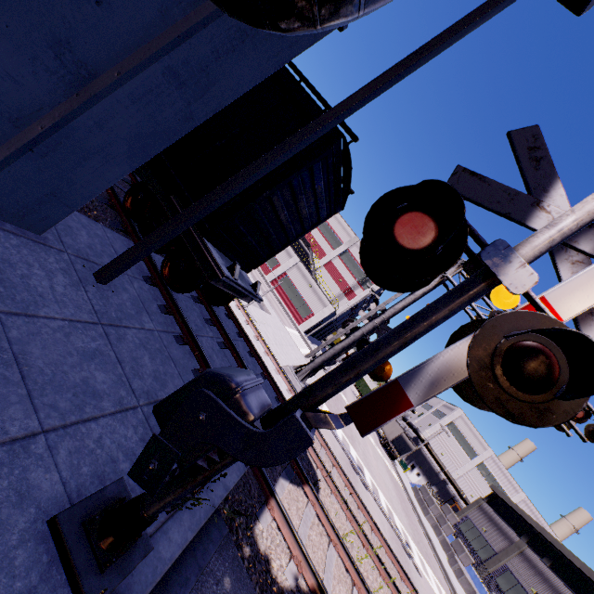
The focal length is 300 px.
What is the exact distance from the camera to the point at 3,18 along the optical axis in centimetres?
242

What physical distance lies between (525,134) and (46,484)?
4.96m

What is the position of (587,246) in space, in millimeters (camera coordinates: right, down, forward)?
(2333, -407, 2389)

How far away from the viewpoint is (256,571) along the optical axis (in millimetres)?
4062

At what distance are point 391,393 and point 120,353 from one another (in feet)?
11.7

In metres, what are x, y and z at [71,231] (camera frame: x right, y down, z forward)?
(-3.61, -1.05, 4.77)

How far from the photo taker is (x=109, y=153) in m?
3.62

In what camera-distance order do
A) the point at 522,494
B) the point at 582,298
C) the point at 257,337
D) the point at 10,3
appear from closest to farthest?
the point at 582,298 → the point at 10,3 → the point at 257,337 → the point at 522,494

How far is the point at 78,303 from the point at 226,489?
3259mm

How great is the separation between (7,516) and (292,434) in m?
1.99

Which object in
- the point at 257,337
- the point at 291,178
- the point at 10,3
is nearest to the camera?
the point at 10,3

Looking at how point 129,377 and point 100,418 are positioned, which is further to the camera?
point 129,377

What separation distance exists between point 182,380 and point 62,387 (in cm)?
215

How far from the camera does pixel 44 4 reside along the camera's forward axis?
248cm

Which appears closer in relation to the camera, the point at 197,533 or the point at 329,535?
the point at 197,533

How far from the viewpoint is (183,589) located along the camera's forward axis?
9.84 ft

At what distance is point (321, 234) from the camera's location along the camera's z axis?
4797 cm

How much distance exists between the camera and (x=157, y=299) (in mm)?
6035

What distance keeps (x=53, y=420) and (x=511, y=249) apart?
4.08 m

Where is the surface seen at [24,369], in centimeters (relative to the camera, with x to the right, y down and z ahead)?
(-248, 66, 271)

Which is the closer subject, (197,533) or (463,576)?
(197,533)

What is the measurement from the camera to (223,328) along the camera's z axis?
8.09 metres

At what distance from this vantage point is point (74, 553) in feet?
6.97
